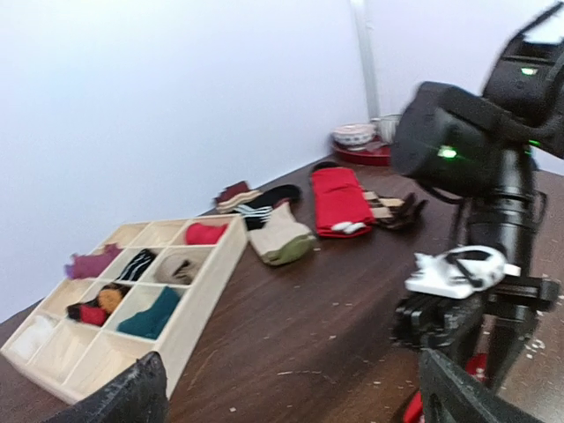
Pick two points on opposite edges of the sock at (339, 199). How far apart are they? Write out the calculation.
Physical span ≈ 8.1 cm
Edge pixels: (316, 202), (363, 196)
Apparent span = sqrt((363 - 316)^2 + (202 - 196)^2) = 47 px
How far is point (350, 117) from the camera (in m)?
0.846
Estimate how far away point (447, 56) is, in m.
0.631
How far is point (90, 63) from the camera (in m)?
0.399
